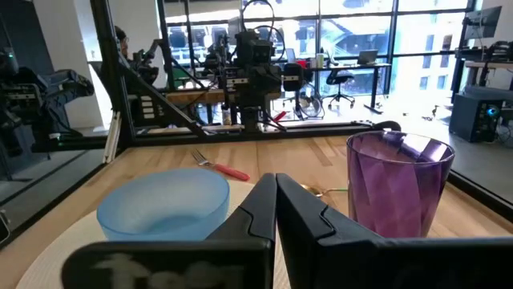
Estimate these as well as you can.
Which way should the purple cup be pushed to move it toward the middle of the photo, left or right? left
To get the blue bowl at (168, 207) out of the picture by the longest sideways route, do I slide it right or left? right
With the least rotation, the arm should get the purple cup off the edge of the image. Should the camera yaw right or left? left
